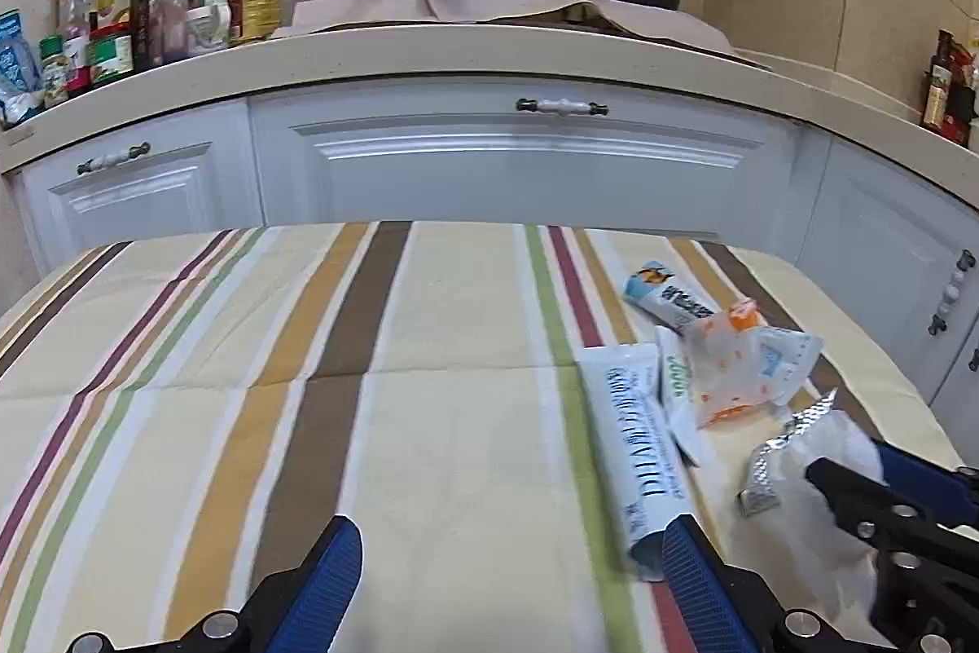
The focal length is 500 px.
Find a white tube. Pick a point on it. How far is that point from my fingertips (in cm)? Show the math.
Where the fingertips would meet: at (513, 528), depth ≈ 13.1 cm
White tube: at (635, 440), depth ≈ 18.6 cm
Forward = object depth − fingertip depth = 18.6 − 13.1 = 5.5 cm
Right of the fingertips ≈ 4.6 cm
Down from the fingertips ≈ -1.8 cm
Distance = √(forward² + right² + down²) = √(5.5² + 4.6² + (-1.8)²) = 7.4 cm
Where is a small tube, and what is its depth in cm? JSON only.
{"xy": [666, 298], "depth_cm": 28.8}
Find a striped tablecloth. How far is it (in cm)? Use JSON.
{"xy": [431, 400], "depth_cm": 23.5}
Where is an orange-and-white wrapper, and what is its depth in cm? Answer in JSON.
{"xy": [729, 379], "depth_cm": 22.6}
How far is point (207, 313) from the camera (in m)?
0.29
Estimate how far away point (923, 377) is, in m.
0.49
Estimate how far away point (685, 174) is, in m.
0.65
